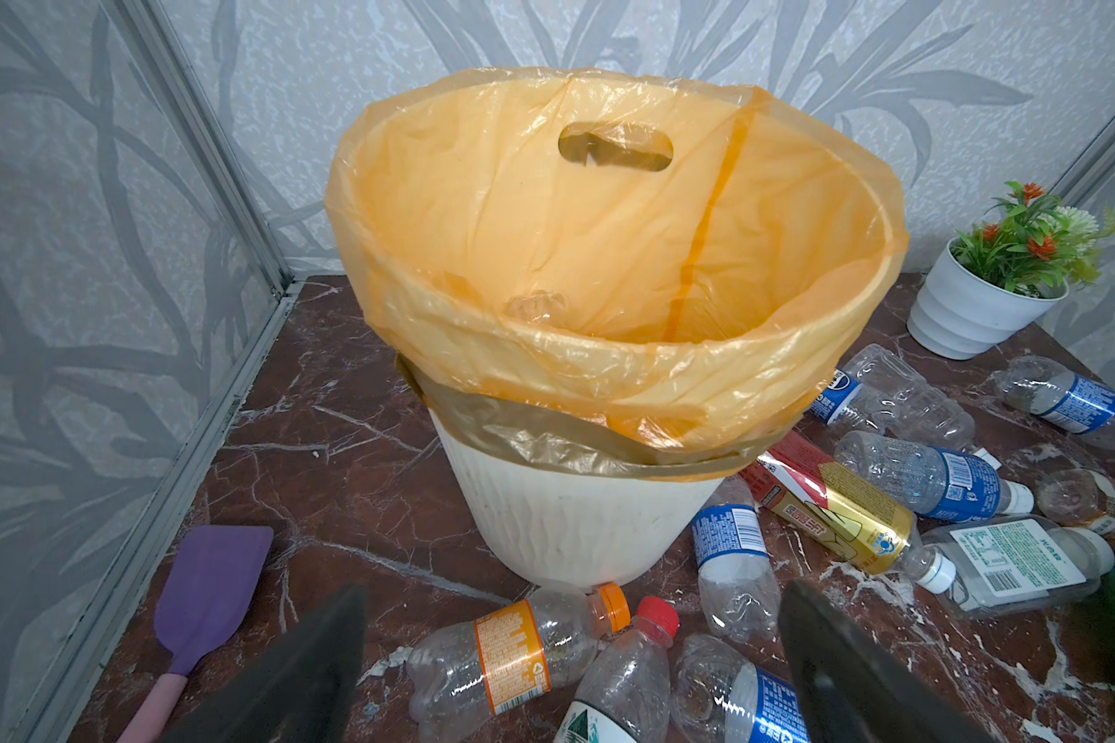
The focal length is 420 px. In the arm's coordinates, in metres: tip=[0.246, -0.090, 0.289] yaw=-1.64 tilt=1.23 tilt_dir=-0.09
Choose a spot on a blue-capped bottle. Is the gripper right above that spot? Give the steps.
Blue-capped bottle: pixel (736, 576)
Going straight down, the gripper lands at: (541, 738)
Offset right in the picture ≈ 0.149 m
Offset up in the picture ≈ 0.088 m
Picture right, in the arm's axes = (cos(yaw), sin(yaw)) = (cos(-1.64), sin(-1.64)) = (-0.069, -0.998)
Picture up, in the arm's axes = (-sin(yaw), cos(yaw)) = (0.998, -0.069)
Move = offset right * picture right + offset up * picture up = 0.149 * (-0.069, -0.998) + 0.088 * (0.998, -0.069) = (0.078, -0.155) m
Goal = tip + move = (0.246, -0.090) + (0.078, -0.155) = (0.324, -0.245) m
Distance to move = sqrt(0.078^2 + (-0.155)^2) = 0.174 m
Lined up (within 0.02 m)? 0.174 >= 0.02, so no
